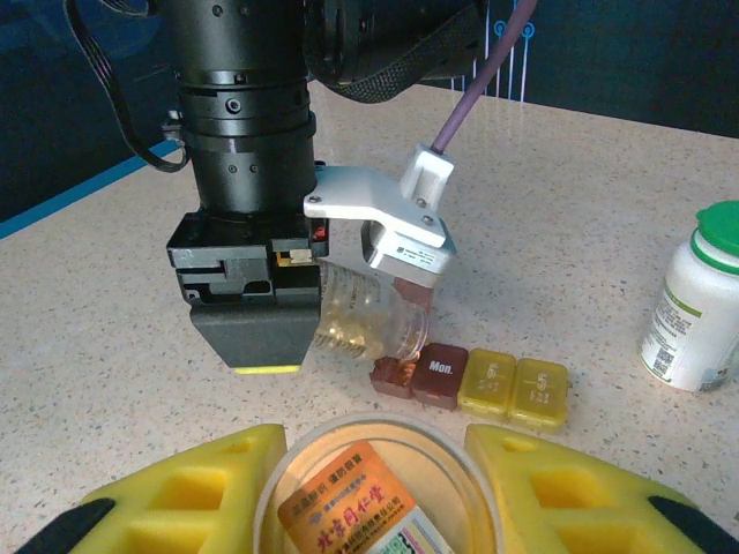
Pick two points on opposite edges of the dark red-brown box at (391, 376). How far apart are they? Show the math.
True size ≈ 2.5 cm
Endpoints: (371, 372), (409, 381)
Apparent size = √((409 - 371)² + (381 - 372)²) = 39 px
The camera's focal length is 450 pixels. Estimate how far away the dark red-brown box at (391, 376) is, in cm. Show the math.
Distance from the camera = focal length · true size / apparent size = 450 · 2.5 / 39 = 28.8 cm
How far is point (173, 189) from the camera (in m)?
0.57
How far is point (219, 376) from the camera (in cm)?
33.5
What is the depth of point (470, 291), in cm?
35.7
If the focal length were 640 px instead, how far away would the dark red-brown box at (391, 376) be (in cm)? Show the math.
Distance from the camera = focal length · true size / apparent size = 640 · 2.5 / 39 = 41.0 cm
